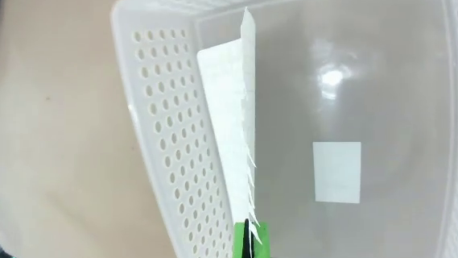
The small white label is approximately 4 centimeters in width.
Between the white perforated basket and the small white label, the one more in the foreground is the white perforated basket.
